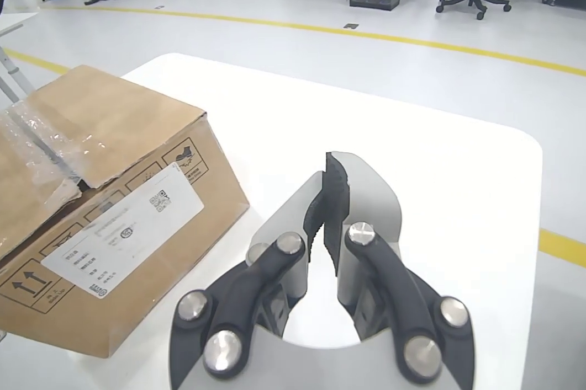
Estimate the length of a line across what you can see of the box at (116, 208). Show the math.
True size ≈ 32.3 cm
Edges: (116, 78), (116, 348)
Size in pixels = 348 − 78 = 270 px
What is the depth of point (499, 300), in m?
0.27
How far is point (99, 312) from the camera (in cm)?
24.4
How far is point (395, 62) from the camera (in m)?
1.90
